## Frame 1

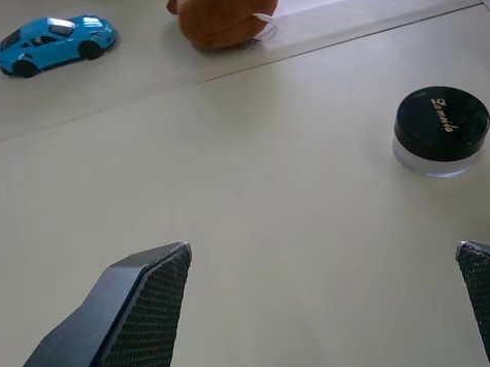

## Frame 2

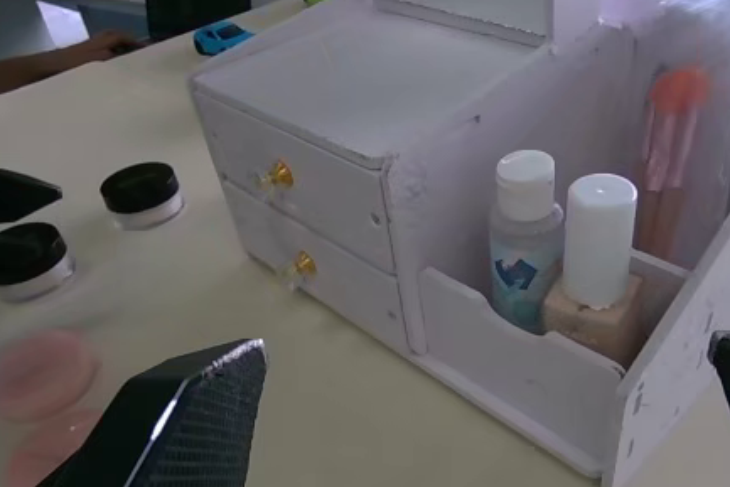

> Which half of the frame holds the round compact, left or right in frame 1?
Right
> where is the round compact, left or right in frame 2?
Left
